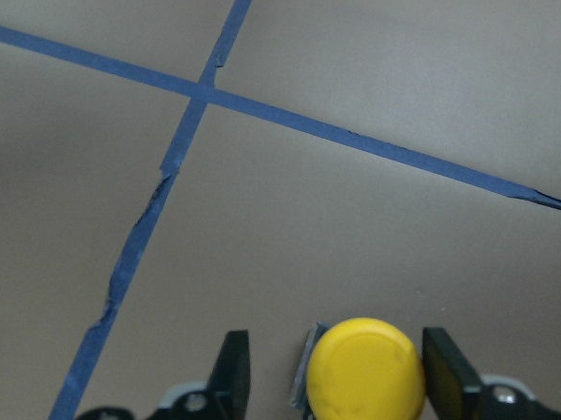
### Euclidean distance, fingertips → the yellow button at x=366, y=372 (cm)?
My estimate: 2.2 cm.

